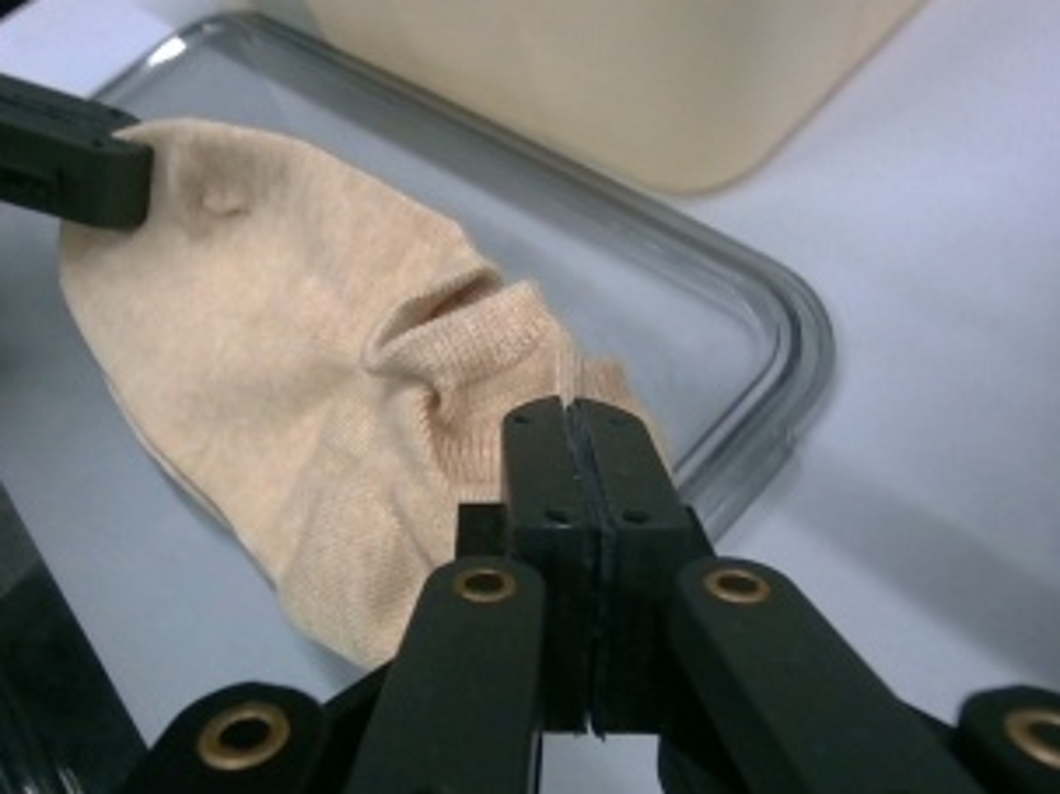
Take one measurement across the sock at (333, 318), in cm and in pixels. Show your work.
Physical size ≈ 8.8 cm
Opposite edges: (171, 476), (439, 215)
Apparent size = sqrt((439 - 171)^2 + (476 - 215)^2) = 374 px
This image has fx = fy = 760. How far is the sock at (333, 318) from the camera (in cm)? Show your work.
Distance from the camera = focal length * physical size / apparent size = 760 * 8.8 / 374 = 17.9 cm
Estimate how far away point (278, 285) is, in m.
0.178
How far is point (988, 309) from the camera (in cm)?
16.4
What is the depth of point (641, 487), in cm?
8.6
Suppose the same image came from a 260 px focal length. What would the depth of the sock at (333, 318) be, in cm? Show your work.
Distance from the camera = focal length * physical size / apparent size = 260 * 8.8 / 374 = 6.1 cm
